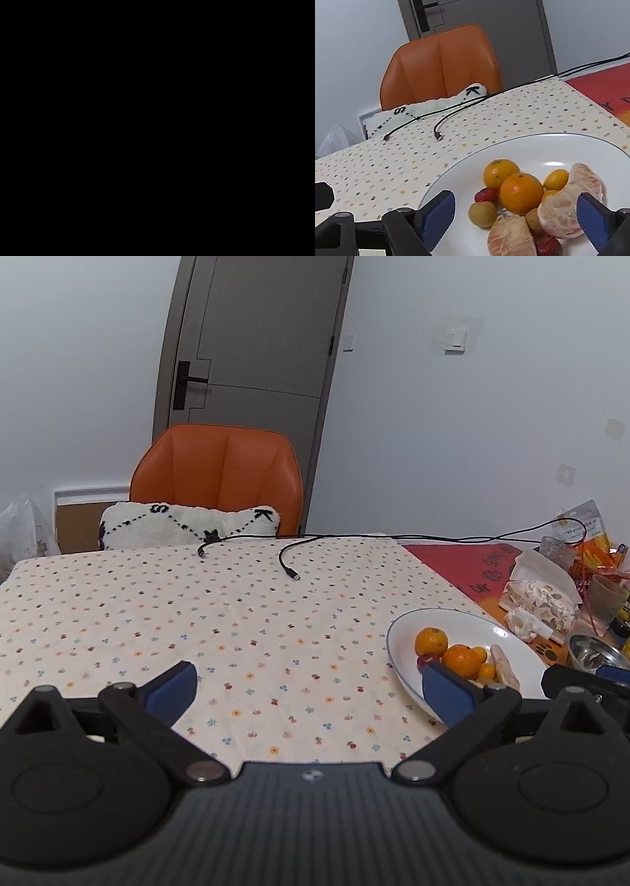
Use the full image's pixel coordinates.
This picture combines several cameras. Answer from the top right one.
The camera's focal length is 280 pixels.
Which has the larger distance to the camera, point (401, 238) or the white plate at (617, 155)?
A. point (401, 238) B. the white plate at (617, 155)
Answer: B
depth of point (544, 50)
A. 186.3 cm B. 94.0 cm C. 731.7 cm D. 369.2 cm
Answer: A
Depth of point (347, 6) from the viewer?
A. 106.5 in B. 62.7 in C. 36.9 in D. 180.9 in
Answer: B
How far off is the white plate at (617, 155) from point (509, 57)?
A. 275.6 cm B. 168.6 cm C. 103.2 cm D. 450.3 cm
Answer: B
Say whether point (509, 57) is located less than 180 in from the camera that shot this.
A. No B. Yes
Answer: B
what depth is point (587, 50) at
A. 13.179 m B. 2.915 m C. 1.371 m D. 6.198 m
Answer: C
